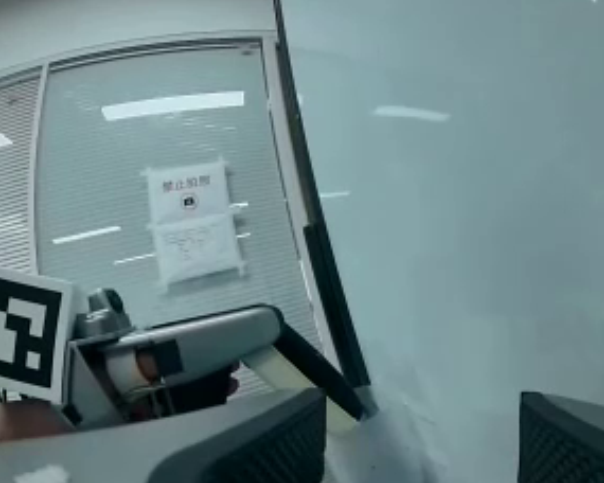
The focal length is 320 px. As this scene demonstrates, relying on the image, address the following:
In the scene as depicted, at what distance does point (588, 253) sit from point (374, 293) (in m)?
0.177

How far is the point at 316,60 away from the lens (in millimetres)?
282

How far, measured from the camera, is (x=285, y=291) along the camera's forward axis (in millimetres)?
1336

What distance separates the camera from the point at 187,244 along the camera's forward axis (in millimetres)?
1313

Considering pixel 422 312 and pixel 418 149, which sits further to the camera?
pixel 422 312

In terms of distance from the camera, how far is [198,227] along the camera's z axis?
1330mm

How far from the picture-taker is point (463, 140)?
0.131 meters

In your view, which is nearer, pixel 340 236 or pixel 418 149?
pixel 418 149

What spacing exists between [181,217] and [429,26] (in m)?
1.310

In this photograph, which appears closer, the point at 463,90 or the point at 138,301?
the point at 463,90

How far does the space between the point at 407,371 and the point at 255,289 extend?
44.75 inches

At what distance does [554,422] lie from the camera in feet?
0.175

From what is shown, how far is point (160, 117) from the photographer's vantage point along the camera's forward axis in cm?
141.6

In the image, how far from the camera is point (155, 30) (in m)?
1.501

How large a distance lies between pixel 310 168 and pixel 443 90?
204 mm

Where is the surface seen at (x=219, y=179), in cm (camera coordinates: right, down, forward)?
(-34.8, -25.5, 138.7)

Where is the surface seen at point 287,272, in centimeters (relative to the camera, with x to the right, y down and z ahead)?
(-6.3, 12.5, 135.4)
